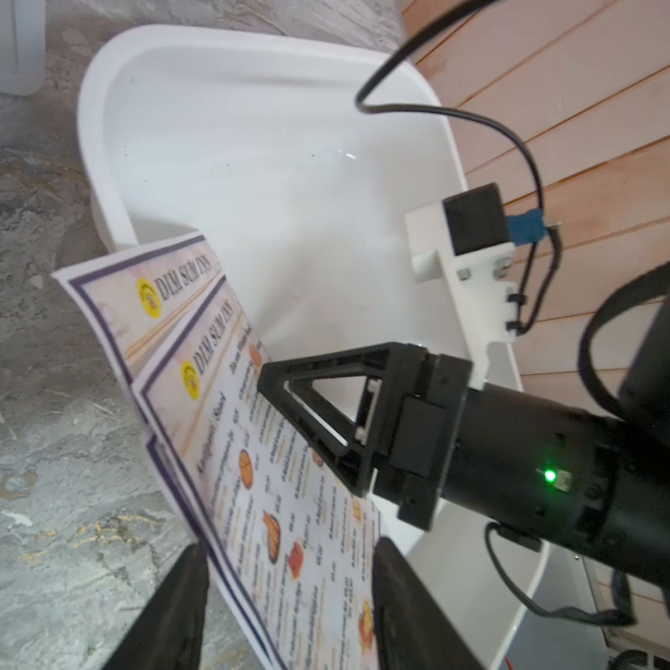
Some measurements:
How much more must the gripper move forward for its fingers to be level with the DIM SUM INN menu near (285, 534)? Give it in centimeters. No need to be exact. Use a full sentence.
Along where the gripper points, the separation between its tips and the DIM SUM INN menu near (285, 534) is 5 cm.

